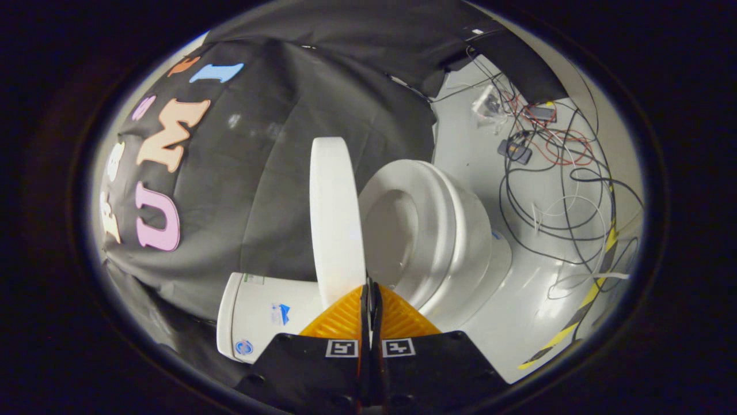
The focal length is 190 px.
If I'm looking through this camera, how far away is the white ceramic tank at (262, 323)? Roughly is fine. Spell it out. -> Thirty centimetres.
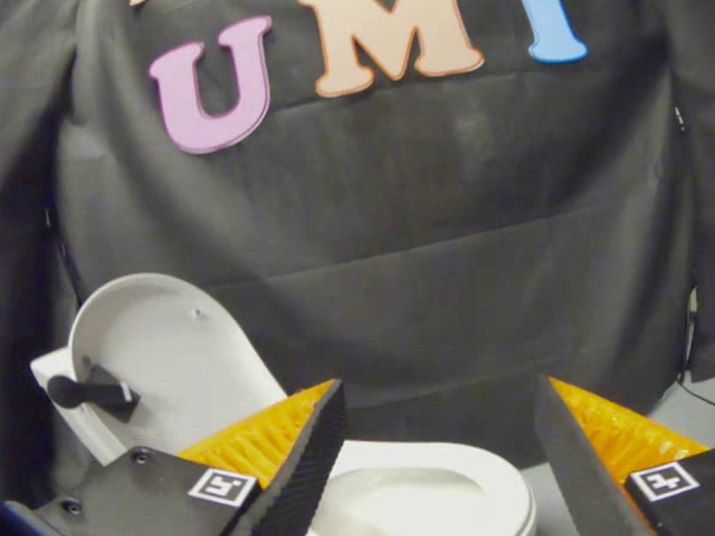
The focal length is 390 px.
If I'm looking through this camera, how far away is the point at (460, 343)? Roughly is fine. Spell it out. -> Seventy-eight centimetres.
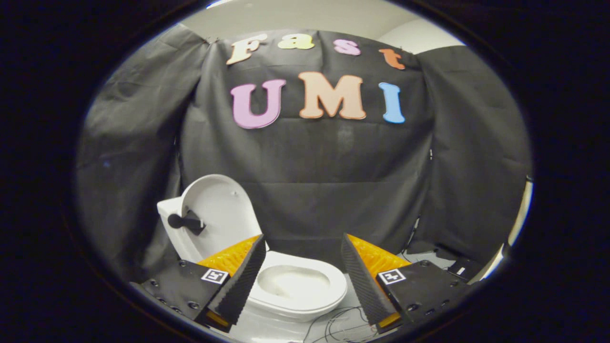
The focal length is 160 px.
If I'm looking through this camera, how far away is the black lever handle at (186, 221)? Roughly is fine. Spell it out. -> Thirty-two centimetres.
